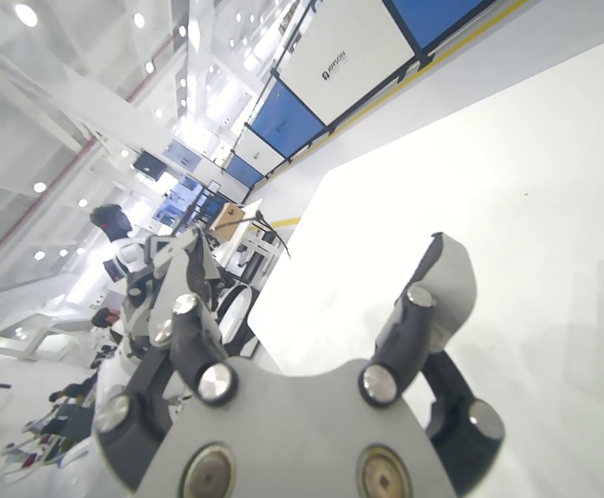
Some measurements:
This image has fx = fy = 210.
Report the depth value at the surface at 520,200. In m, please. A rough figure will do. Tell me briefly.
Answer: The surface at 520,200 lies at roughly 0.25 meters from the camera.
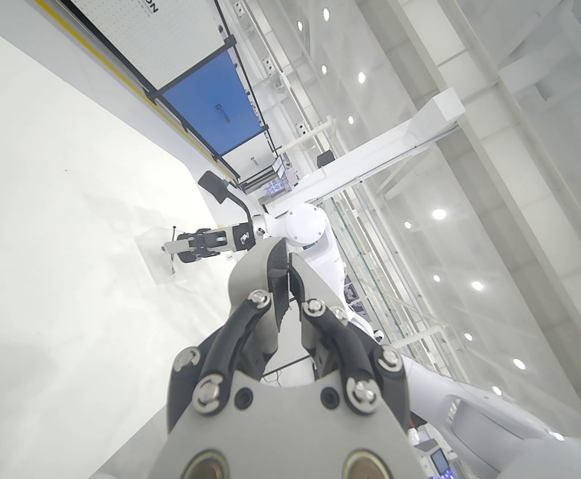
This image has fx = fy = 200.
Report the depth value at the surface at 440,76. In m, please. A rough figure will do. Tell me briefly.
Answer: The surface at 440,76 lies at roughly 2.54 meters from the camera.
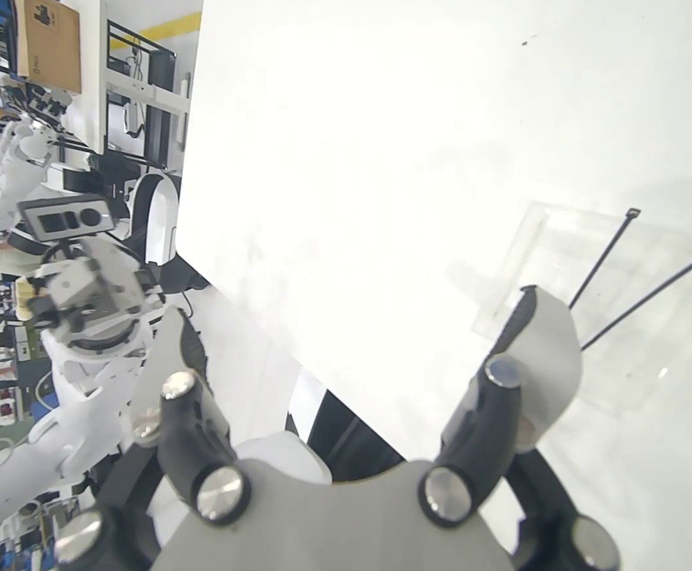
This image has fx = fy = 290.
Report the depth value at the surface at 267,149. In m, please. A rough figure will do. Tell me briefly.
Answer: The surface at 267,149 lies at roughly 0.41 meters from the camera.
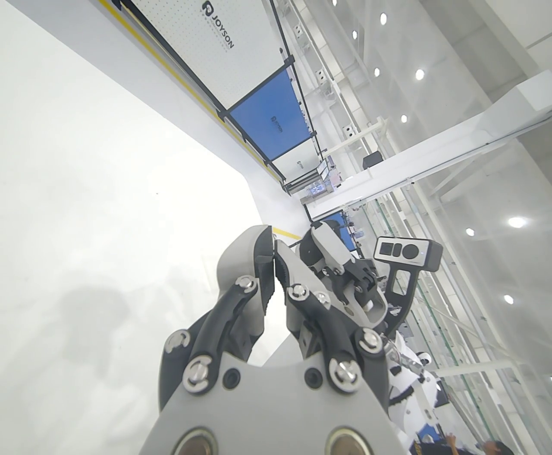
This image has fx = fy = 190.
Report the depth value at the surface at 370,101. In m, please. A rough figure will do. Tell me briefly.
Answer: The surface at 370,101 lies at roughly 3.68 meters from the camera.
